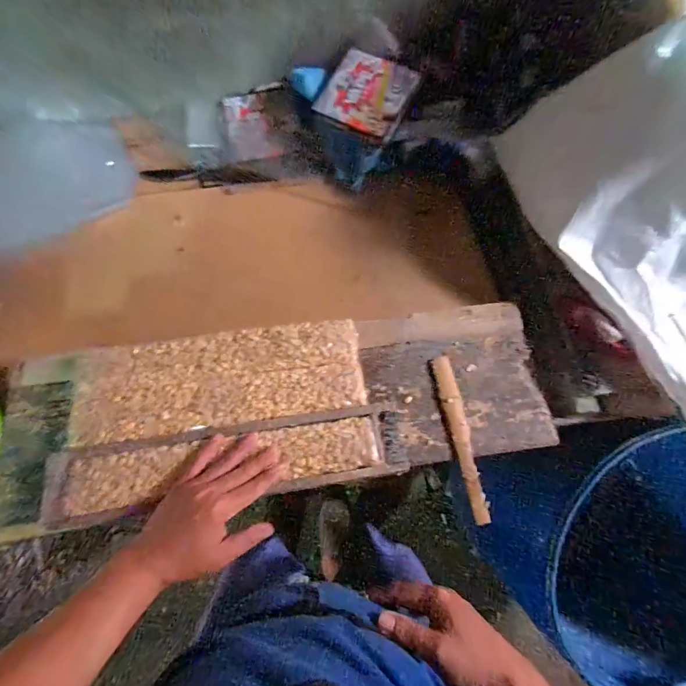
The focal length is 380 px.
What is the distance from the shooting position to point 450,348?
0.559 meters

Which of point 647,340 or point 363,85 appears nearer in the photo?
point 647,340

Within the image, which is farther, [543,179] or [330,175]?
[330,175]

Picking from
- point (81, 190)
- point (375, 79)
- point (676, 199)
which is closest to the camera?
point (676, 199)

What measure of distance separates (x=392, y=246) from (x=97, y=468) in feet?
1.744

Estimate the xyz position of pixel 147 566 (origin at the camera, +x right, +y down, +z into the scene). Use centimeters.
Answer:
(-19.5, 22.4, 37.6)

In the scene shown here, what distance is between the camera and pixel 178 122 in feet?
2.507

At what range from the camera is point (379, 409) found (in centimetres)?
48.7

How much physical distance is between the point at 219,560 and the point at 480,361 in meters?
0.426

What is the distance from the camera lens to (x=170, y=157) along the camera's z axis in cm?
80.0

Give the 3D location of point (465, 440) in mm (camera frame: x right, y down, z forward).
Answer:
(166, 131, 506)

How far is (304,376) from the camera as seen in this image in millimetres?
497

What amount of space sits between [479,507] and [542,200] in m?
0.457

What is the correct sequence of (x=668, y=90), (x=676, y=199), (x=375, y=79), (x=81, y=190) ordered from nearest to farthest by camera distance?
(x=668, y=90), (x=676, y=199), (x=375, y=79), (x=81, y=190)

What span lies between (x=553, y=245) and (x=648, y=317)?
0.184 metres

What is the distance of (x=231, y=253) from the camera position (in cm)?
66.3

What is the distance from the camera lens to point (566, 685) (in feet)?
4.059

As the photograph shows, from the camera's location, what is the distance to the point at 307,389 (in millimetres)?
490

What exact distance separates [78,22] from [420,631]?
0.990 metres

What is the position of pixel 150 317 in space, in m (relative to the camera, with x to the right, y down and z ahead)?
(-0.319, -0.042, 0.623)

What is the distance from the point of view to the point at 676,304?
1.940ft

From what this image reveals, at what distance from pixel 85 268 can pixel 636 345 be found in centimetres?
84.5

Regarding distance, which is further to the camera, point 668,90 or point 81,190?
point 81,190
